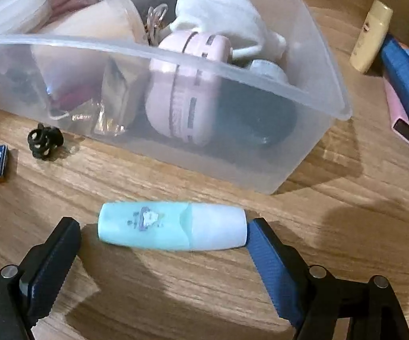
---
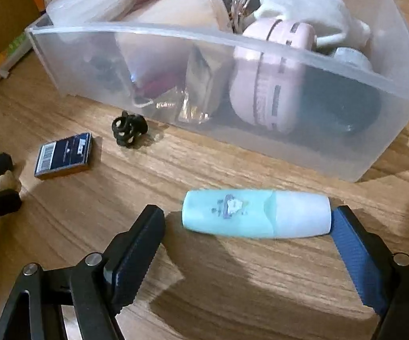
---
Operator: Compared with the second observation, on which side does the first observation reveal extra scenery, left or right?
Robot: Right.
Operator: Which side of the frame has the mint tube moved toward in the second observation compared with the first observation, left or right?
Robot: Right.
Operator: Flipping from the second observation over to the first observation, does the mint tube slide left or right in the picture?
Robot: Left.
